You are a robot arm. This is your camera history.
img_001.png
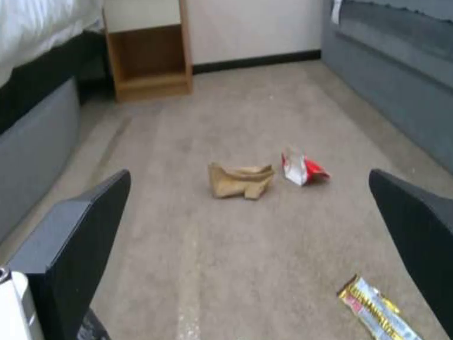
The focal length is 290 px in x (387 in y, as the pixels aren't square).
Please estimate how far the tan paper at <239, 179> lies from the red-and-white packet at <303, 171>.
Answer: 7.1 inches
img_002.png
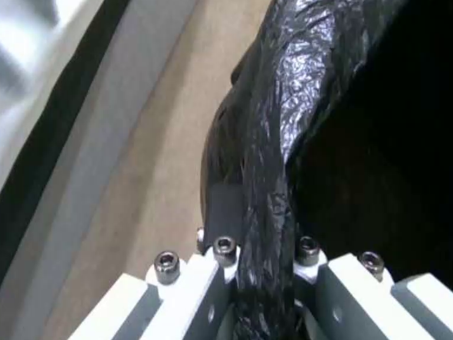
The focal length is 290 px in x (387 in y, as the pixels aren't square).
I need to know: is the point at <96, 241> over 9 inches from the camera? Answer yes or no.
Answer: yes
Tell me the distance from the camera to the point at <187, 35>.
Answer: 29.4 inches
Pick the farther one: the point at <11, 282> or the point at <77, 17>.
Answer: the point at <11, 282>
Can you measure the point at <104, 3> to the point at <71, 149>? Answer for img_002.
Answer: 7.3 inches
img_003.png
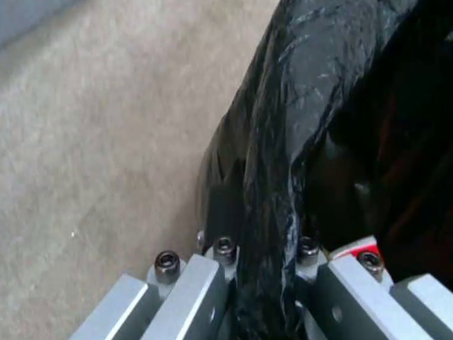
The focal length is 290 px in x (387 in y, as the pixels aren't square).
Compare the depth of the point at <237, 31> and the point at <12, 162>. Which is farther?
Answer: the point at <237, 31>
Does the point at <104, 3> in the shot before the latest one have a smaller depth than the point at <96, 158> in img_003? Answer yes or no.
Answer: no
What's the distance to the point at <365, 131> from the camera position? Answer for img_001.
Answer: 41.4 inches
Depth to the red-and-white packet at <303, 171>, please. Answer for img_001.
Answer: 32.2 inches
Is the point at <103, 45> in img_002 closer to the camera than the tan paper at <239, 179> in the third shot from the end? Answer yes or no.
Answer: yes
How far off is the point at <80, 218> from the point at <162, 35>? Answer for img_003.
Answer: 8.7 inches
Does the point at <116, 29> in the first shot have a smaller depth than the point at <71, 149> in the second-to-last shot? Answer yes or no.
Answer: no
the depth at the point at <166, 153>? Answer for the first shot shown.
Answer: 41.5 inches
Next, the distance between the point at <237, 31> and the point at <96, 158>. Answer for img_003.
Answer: 10.2 inches
